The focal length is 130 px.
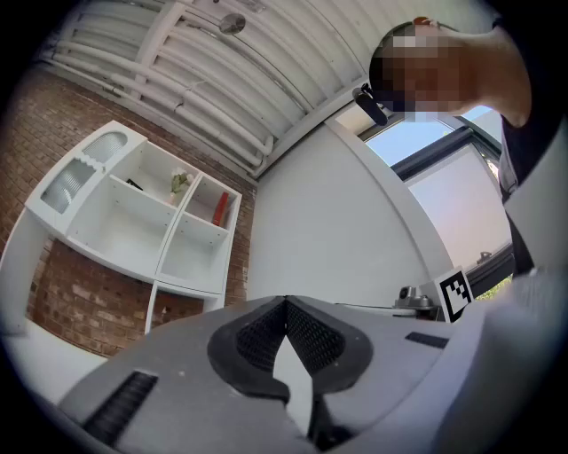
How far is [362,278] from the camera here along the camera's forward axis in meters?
0.46

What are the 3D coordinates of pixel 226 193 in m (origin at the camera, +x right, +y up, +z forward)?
(-0.371, 0.211, 0.804)

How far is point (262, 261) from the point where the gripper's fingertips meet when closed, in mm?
888

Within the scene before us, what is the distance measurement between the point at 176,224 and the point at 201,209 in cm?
40.9

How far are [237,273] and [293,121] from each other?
167.6 centimetres

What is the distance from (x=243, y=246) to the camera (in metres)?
1.11

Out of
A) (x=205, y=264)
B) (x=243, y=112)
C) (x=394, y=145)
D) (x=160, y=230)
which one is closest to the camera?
(x=160, y=230)

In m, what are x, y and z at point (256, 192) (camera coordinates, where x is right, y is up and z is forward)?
(-0.338, 0.411, 1.579)

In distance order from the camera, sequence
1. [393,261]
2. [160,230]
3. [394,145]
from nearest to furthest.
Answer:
[393,261] → [160,230] → [394,145]

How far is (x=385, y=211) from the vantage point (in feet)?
1.63

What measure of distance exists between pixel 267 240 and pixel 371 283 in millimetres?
748

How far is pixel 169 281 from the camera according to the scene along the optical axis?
39.8cm

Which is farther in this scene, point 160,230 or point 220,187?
point 220,187

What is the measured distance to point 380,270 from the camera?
0.43 metres

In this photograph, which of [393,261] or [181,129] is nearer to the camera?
[393,261]

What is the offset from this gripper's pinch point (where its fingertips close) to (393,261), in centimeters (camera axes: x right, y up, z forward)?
(39.0, -7.3, 29.4)

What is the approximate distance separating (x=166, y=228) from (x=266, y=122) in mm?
1468

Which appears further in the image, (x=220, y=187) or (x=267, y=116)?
(x=267, y=116)

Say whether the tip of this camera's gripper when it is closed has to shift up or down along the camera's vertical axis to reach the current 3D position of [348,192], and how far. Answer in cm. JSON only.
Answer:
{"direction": "up", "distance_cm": 23.9}

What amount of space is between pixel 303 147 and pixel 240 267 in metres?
1.30

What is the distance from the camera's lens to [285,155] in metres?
1.50

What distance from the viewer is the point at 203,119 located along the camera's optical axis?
1.05 metres

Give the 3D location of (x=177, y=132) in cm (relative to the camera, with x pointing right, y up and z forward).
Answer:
(-111.3, 97.5, 98.8)

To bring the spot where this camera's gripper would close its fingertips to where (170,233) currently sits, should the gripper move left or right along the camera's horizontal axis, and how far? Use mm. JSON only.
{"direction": "left", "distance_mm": 498}

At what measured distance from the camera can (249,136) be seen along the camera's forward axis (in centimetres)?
108.8

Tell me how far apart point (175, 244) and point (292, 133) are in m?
1.45

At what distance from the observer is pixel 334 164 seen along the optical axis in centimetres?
85.2
